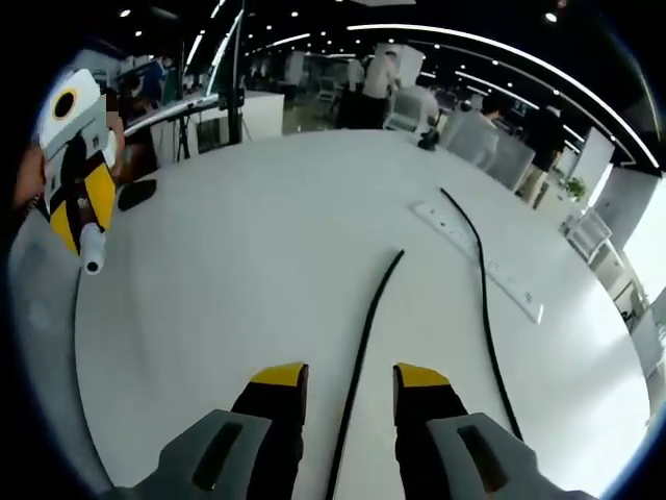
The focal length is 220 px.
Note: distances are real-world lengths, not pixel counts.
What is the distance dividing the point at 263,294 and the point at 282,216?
130 mm

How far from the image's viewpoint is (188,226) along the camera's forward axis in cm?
25.5

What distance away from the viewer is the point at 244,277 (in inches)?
8.60

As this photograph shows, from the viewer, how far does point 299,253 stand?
0.255 m

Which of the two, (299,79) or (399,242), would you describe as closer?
(399,242)

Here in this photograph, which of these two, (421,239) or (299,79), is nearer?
(421,239)

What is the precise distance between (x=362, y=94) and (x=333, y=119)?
3.285 ft

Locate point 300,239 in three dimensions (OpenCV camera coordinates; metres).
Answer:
(-0.054, -0.025, 0.272)

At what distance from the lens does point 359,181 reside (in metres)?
0.407

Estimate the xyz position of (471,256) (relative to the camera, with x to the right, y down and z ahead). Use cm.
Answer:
(20.5, -0.4, 30.8)

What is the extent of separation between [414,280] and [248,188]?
0.988 ft

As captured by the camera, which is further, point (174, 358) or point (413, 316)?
point (413, 316)

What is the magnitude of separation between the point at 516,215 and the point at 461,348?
53.9cm

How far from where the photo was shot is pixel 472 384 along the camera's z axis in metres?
0.169

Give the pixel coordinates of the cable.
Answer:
(373, 306)

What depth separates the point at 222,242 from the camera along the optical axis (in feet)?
0.811

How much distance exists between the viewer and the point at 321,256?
25.7 centimetres

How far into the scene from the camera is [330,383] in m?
0.161
